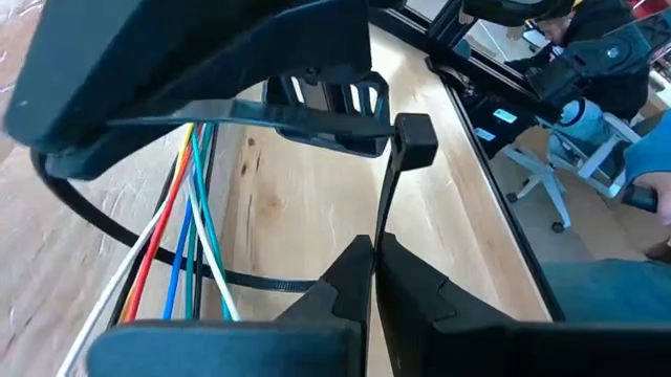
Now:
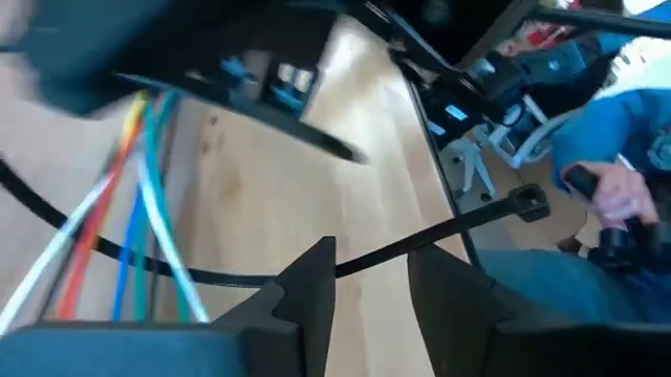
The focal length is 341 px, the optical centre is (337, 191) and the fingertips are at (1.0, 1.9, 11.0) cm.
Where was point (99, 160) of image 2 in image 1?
[157, 183]
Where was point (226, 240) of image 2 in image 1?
[264, 253]
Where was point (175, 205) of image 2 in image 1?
[218, 221]
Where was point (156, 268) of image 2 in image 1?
[202, 272]
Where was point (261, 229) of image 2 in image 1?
[298, 243]
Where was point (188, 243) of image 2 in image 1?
[228, 256]
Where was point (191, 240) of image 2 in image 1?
[231, 254]
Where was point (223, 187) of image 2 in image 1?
[261, 205]
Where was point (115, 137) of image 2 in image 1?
[173, 162]
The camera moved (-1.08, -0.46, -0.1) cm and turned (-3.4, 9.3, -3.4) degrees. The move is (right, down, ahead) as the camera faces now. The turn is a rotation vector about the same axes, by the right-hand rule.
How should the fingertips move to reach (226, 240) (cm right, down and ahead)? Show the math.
Match in image 1: (264, 253)
Lens distortion: small
Corrected for the turn = (264, 253) rotated by (3.4, -9.3, 3.4) degrees = (201, 229)
Disparity in x = 201 - 226 = -25 px
Pixels from centre = 201 - 337 = -136 px
Depth = (focal length · move right - pixels from centre · move ahead) / disparity = (341 · (-1.08) - (-136) · (-0.1)) / (-25) = (-368.28 - 13.6) / (-25) = -381.88 / (-25) = 15.3 cm
Right of the camera = (x - centre x) · depth / focal length = (226 - 337) · 15.3 / 341 = -5.0 cm
Down from the camera = (y - centre y) · depth / focal length = (240 - 191) · 15.3 / 341 = 2.2 cm
Offset = (right, down, depth) - fingertips = (-5.0, 2.2, 15.3) - (1.0, 1.9, 11.0) = (-6.0, 0.3, 4.3) cm
Would closing now pinch that exact spot? no
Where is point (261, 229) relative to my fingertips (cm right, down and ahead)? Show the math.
Match in image 1: (298, 243)
Lens distortion: small
Corrected for the turn = (298, 243) rotated by (3.4, -9.3, 3.4) degrees = (238, 220)
Disparity in x = 238 - 261 = -23 px
Pixels from centre = 238 - 337 = -99 px
Depth = (focal length · move right - pixels from centre · move ahead) / disparity = (341 · (-1.08) - (-99) · (-0.1)) / (-23) = (-368.28 - 9.9) / (-23) = -378.18 / (-23) = 16.4 cm
Right of the camera = (x - centre x) · depth / focal length = (261 - 337) · 16.4 / 341 = -3.7 cm
Down from the camera = (y - centre y) · depth / focal length = (229 - 191) · 16.4 / 341 = 1.8 cm
Offset = (right, down, depth) - fingertips = (-3.7, 1.8, 16.4) - (1.0, 1.9, 11.0) = (-4.7, -0.1, 5.4) cm
Would closing now pinch that exact spot? no
